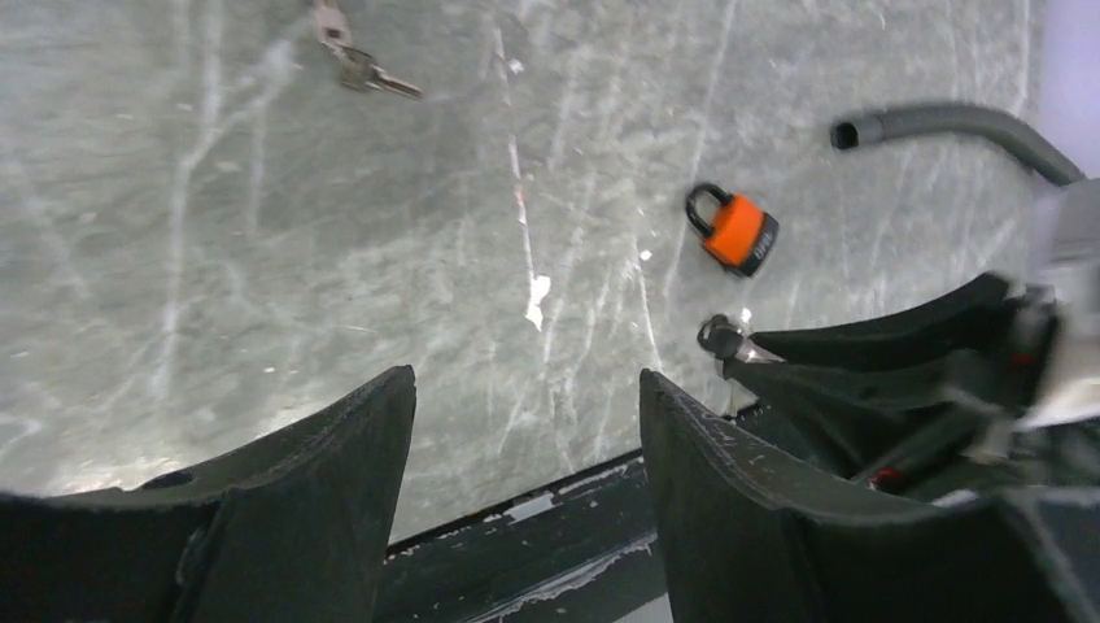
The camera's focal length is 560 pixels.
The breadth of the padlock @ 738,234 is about 45 millimeters.
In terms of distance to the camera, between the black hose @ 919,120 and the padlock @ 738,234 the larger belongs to the black hose.
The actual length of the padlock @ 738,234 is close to 70 millimeters.
